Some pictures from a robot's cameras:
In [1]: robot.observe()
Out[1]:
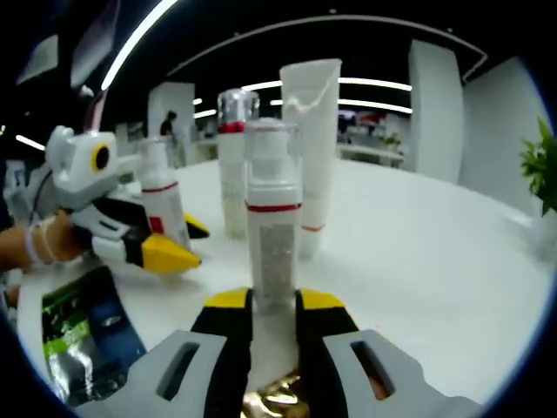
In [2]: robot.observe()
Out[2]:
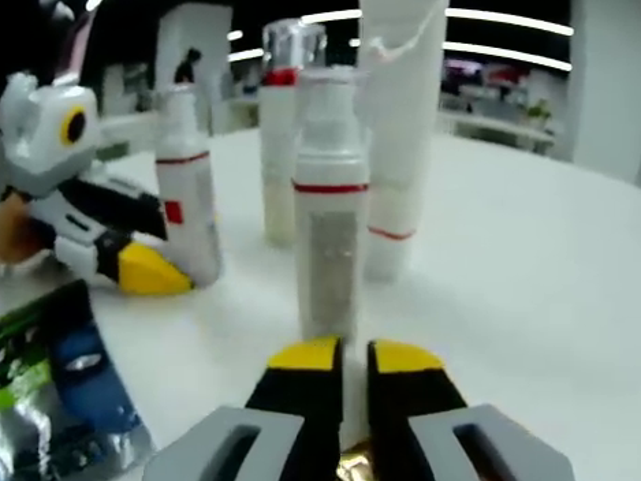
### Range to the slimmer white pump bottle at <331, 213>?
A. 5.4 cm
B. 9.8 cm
B.

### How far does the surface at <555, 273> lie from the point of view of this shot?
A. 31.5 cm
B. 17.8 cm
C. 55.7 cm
B.

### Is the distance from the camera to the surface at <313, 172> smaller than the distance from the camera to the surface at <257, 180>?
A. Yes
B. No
A.

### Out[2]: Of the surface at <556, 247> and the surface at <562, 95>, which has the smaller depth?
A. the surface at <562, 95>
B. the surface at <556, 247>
B.

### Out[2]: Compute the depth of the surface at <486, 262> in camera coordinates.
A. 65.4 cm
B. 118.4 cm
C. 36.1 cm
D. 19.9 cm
D.

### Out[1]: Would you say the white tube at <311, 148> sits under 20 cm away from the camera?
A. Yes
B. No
A.

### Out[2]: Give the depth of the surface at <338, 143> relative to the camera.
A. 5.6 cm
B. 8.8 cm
B.

